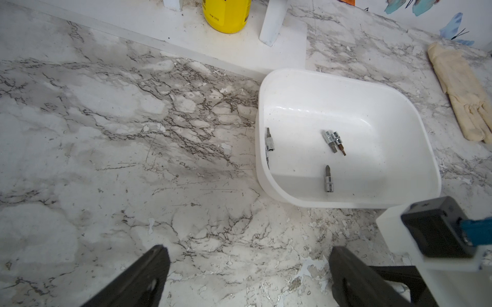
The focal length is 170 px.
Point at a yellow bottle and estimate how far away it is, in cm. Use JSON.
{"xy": [226, 14], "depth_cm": 24.7}
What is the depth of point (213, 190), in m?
0.217
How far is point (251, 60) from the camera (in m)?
0.276
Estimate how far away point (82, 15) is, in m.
0.232
